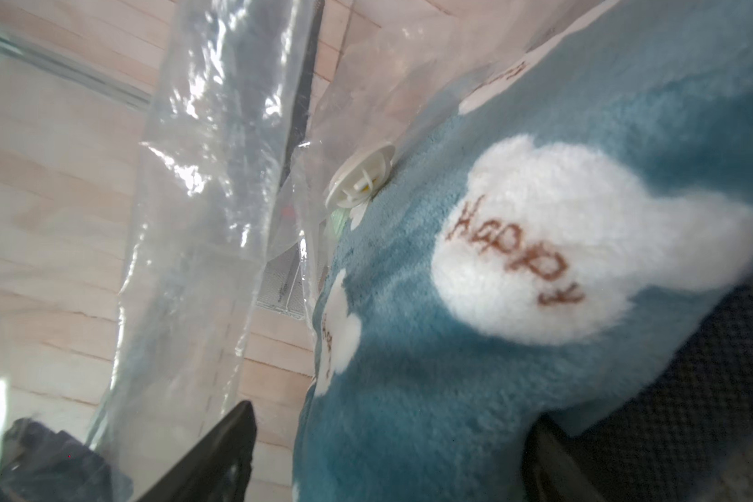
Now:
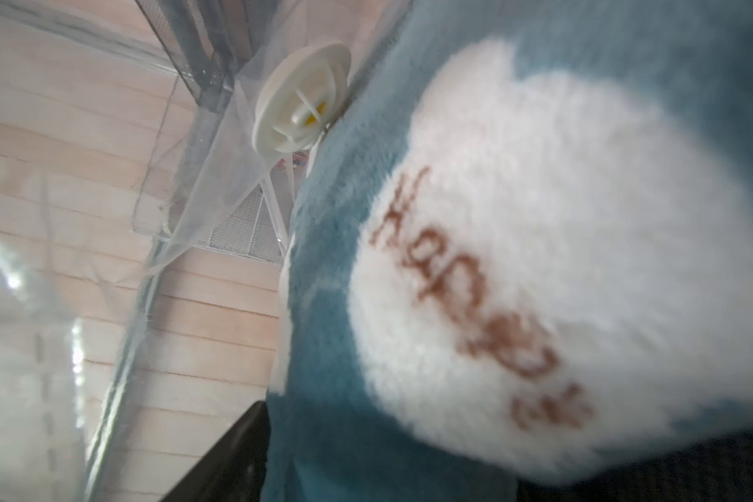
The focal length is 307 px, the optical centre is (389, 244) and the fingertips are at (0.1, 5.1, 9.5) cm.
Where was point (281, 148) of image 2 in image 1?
[340, 204]
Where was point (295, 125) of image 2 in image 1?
[355, 191]
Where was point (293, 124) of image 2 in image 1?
[354, 190]
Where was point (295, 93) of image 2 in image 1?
[361, 171]
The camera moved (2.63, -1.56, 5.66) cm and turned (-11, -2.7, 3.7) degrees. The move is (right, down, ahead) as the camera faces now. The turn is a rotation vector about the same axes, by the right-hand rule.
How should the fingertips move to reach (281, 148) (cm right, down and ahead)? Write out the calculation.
Match in image 1: (340, 204)
Lens distortion: small
With the camera's turn undone = (340, 204) rotated by (11, 2.7, -3.7) degrees = (348, 145)
Parallax in x = 348 − 281 = 67 px
Pixels from centre = 348 − 389 = -41 px
Depth = (focal length × move right − pixels from centre × move ahead) / parallax = (307 × 2.63 − (-41) × 5.66) / 67 = (807.41 − (-232.06)) / 67 = 1039.47 / 67 = 15.5 cm
Right of the camera ≈ -5.4 cm
Down from the camera ≈ -4.5 cm
Offset = (right, down, depth) − fingertips = (-5.4, -4.5, 15.5) − (0.1, 5.1, 9.5) = (-5.5, -9.6, 6.0) cm
Between the fingers? no
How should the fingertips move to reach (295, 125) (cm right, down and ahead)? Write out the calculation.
Match in image 1: (355, 191)
Lens distortion: small
With the camera's turn undone = (355, 191) rotated by (11, 2.7, -3.7) degrees = (363, 130)
Parallax in x = 363 − 295 = 68 px
Pixels from centre = 363 − 389 = -26 px
Depth = (focal length × move right − pixels from centre × move ahead) / parallax = (307 × 2.63 − (-26) × 5.66) / 68 = (807.41 − (-147.16)) / 68 = 954.57 / 68 = 14.0 cm
Right of the camera ≈ -4.3 cm
Down from the camera ≈ -5.0 cm
Offset = (right, down, depth) − fingertips = (-4.3, -5.0, 14.0) − (0.1, 5.1, 9.5) = (-4.4, -10.1, 4.5) cm
Between the fingers? no
